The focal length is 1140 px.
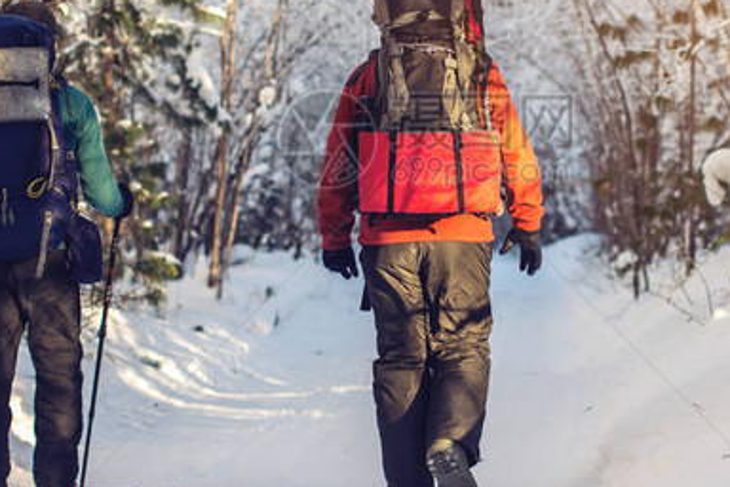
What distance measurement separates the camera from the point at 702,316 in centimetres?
747

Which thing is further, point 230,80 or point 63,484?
point 230,80

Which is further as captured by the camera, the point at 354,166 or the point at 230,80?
the point at 230,80

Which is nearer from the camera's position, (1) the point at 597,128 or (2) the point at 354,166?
(2) the point at 354,166

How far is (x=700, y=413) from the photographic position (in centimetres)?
481

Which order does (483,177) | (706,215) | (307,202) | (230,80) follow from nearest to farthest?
(483,177) < (706,215) < (230,80) < (307,202)

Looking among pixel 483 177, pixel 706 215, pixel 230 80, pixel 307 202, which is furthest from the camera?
pixel 307 202

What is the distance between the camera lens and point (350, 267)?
4.96 metres

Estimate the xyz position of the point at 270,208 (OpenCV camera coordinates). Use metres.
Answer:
(-1.54, -0.60, 19.01)

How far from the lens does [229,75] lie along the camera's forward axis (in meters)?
12.6

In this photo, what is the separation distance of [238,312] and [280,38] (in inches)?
168

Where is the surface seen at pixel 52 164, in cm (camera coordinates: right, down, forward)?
(-126, -32, 467)

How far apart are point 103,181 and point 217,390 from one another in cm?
388

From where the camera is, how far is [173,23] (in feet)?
34.7

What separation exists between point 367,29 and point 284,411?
11.7m

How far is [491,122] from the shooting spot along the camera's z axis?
15.8ft

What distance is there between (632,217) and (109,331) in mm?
5257

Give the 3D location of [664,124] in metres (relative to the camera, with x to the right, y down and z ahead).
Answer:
(4.38, -1.73, 16.40)

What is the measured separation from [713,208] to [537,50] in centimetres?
1025

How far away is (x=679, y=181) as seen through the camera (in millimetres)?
9315

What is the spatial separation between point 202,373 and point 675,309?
145 inches

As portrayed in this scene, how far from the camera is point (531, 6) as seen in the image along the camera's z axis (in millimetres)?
18107

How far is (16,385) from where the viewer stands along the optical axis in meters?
7.17
